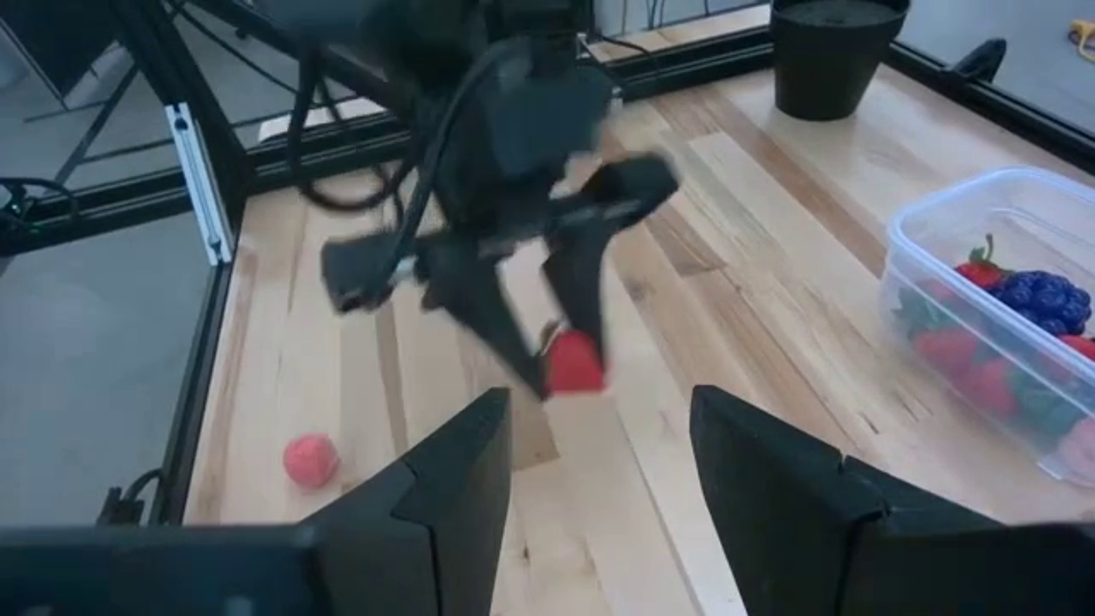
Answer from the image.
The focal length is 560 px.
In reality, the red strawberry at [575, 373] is 0.9 in wide.
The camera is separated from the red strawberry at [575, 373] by 10.0 in.
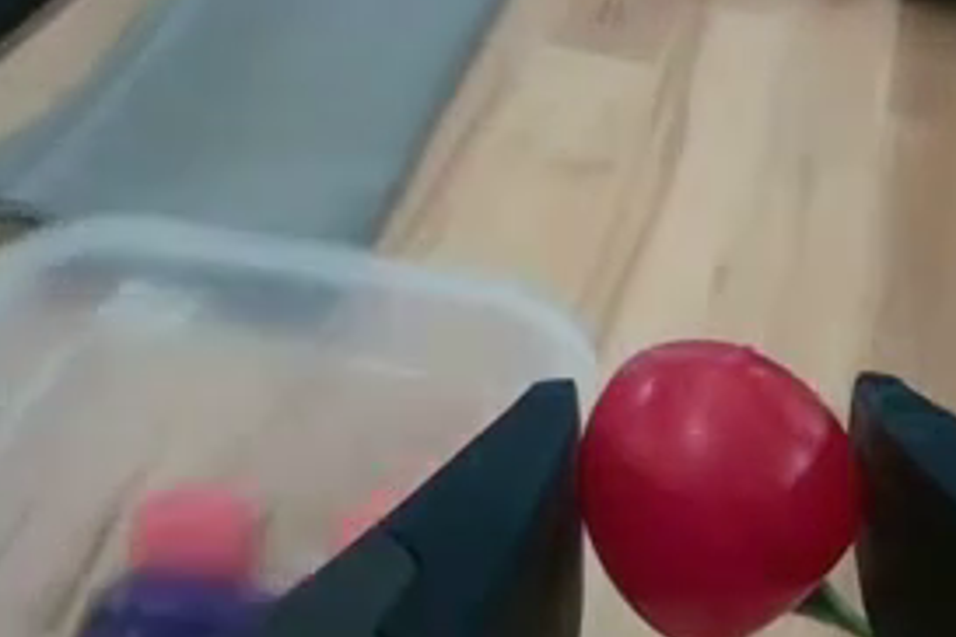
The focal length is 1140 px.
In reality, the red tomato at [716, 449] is 0.9 in wide.
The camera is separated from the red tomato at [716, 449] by 3.5 in.
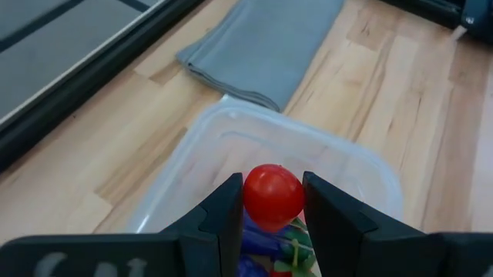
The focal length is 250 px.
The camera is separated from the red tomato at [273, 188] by 3.5 in.
